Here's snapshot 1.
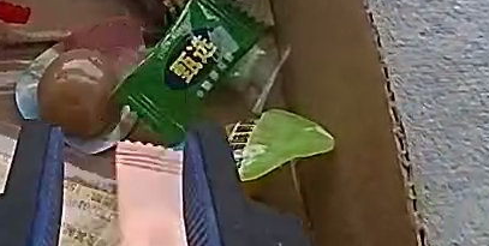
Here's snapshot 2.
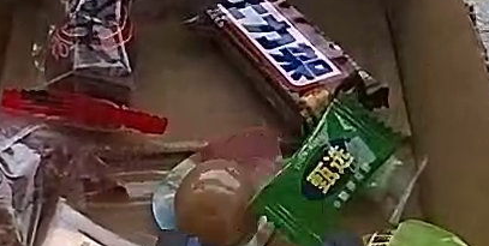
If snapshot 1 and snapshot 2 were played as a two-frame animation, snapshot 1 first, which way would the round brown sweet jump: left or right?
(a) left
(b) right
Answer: b
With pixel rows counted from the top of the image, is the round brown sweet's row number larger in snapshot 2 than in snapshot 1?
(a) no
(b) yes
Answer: b
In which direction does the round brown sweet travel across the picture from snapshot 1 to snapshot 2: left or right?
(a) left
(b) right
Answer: b
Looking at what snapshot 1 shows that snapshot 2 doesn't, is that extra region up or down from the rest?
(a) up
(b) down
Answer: b
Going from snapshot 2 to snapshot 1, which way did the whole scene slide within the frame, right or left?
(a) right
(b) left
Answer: b
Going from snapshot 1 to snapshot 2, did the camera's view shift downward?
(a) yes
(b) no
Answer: b
